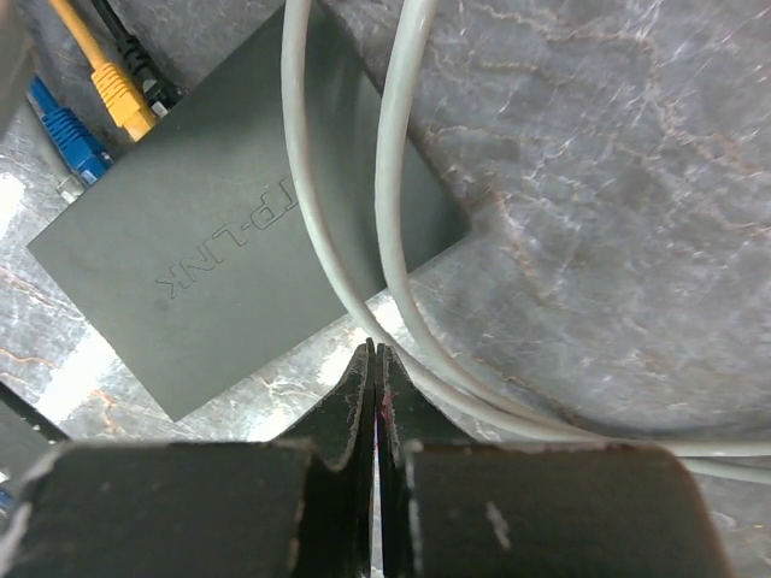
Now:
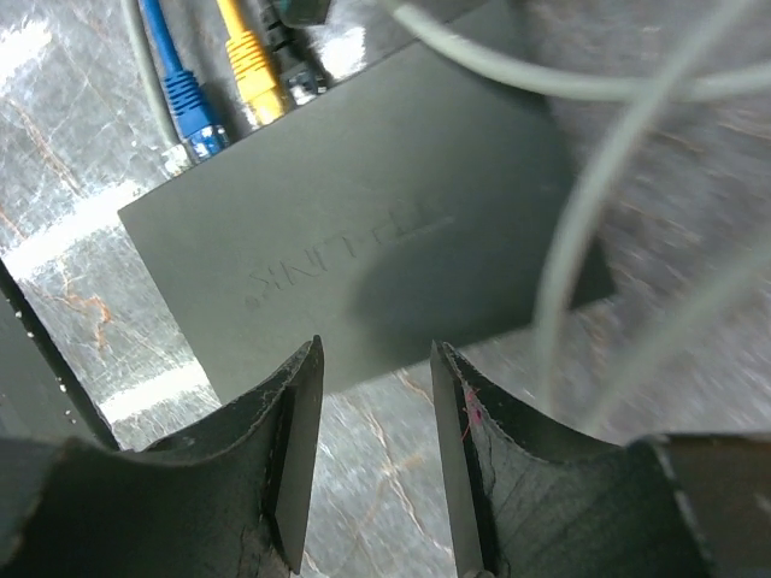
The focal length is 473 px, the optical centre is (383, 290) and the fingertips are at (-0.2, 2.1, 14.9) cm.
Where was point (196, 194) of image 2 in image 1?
[92, 218]
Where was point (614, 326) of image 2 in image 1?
[533, 246]
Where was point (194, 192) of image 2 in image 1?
[89, 216]
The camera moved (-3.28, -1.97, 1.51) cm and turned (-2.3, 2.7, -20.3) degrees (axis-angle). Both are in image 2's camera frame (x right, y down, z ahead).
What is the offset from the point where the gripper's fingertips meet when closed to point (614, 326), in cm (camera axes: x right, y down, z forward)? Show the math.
Match in image 1: (533, 246)
Lens distortion: small
Corrected for the turn = (533, 246) rotated by (2.3, -2.7, 20.3) degrees = (519, 278)
Disparity in x = 519 - 614 = -95 px
Pixels from centre = 519 - 383 = 136 px
Depth = (focal length * move right - pixels from centre * move ahead) / disparity = (473 * (-3.28) - 136 * 1.51) / (-95) = (-1551.44 - 205.36) / (-95) = -1756.8 / (-95) = 18.5 cm
Right of the camera = (x - centre x) * depth / focal length = (614 - 383) * 18.5 / 473 = 9.0 cm
Down from the camera = (y - centre y) * depth / focal length = (326 - 290) * 18.5 / 473 = 1.4 cm
From the fingertips = (right, down, depth) - fingertips = (9.0, 1.4, 18.5) - (-0.2, 2.1, 14.9) = (9.2, -0.7, 3.6) cm
Between the fingers? no
